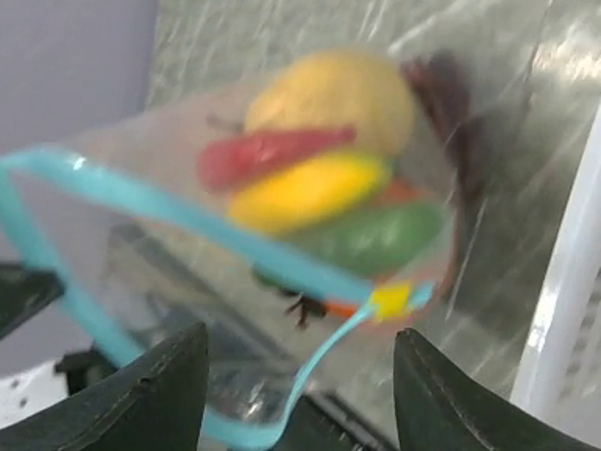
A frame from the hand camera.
**From where this photo was taken, how far away is pixel [411, 159]?
A) 0.305 m B) 0.177 m**
A) 0.305 m

**Need the farther of pixel [5, 258] and pixel [439, 336] from the camera.
A) pixel [439, 336] B) pixel [5, 258]**
B) pixel [5, 258]

**Depth reading at pixel [583, 283]?
A) 0.374 m B) 0.229 m**
B) 0.229 m

**How far is pixel [583, 283] to pixel [411, 159]?
A) 0.107 m B) 0.063 m**
A) 0.107 m

**Please identify which of pixel [450, 60] and pixel [256, 198] is nearest the camera.
A) pixel [450, 60] B) pixel [256, 198]**
B) pixel [256, 198]

**Need depth of pixel [483, 369] from the camera.
A) 0.558 m B) 1.213 m C) 0.379 m D) 0.823 m**
C) 0.379 m

